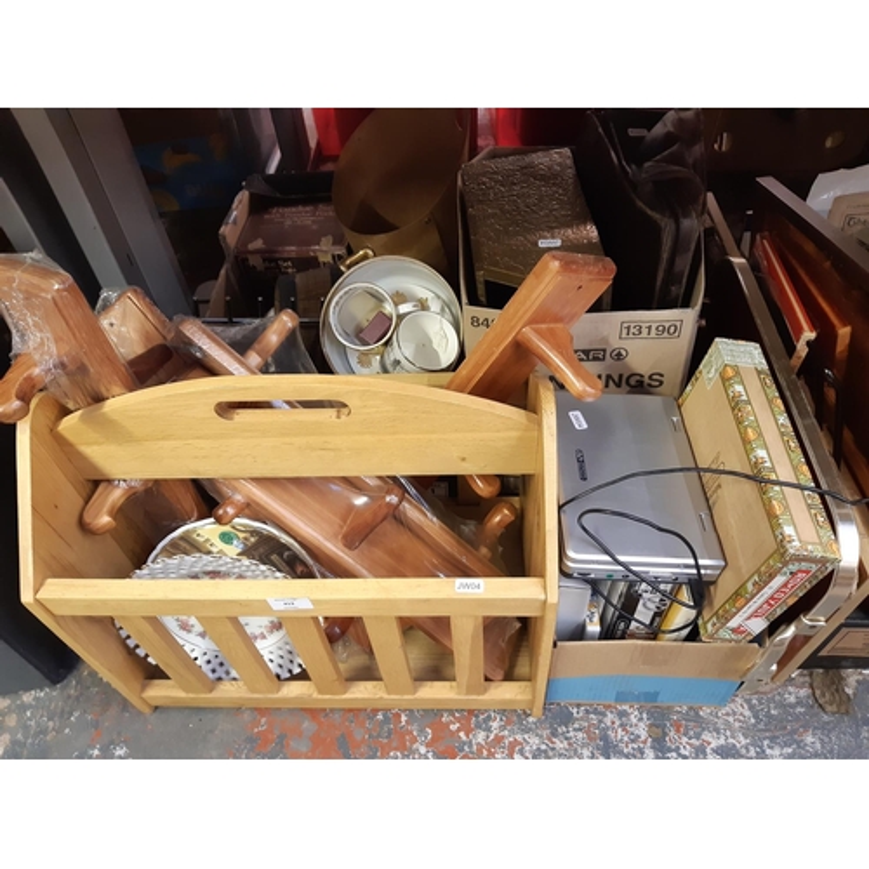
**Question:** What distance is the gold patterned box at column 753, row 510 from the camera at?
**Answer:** About 815 millimeters

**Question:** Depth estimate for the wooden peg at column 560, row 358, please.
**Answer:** About 759 millimeters

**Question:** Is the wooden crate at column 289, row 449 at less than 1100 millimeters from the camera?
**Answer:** Yes

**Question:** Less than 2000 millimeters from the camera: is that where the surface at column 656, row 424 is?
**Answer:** Yes

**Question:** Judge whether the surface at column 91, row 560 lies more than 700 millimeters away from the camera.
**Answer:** Yes

